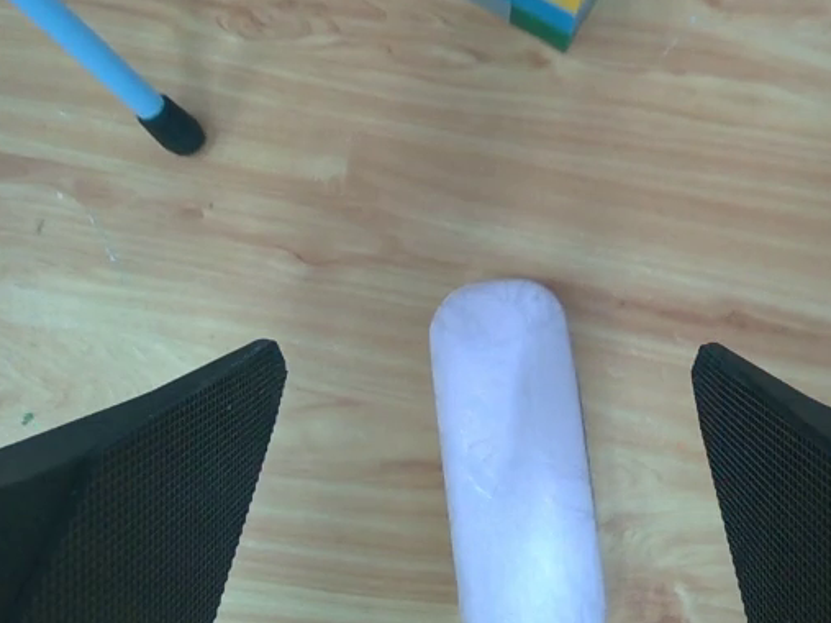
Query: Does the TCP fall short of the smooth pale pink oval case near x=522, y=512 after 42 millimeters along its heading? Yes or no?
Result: No
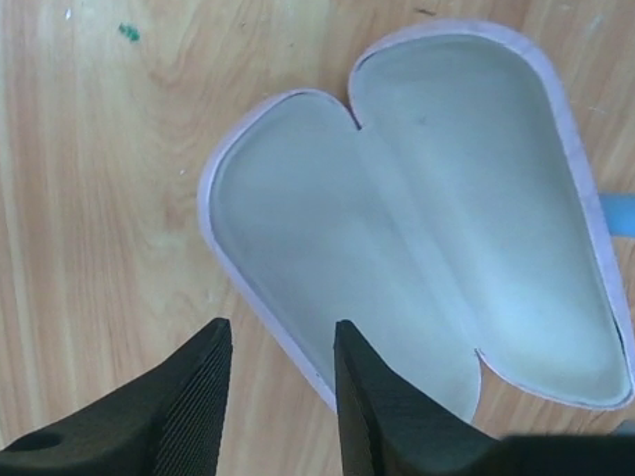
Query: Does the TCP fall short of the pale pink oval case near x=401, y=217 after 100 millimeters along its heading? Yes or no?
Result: No
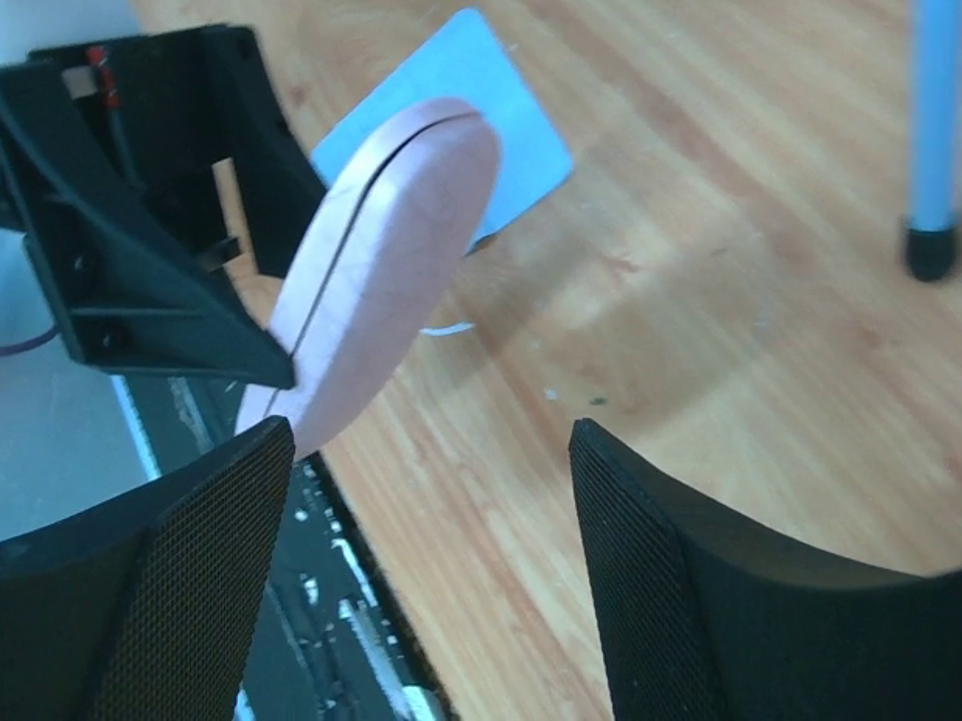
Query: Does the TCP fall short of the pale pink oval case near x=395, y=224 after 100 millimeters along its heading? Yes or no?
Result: No
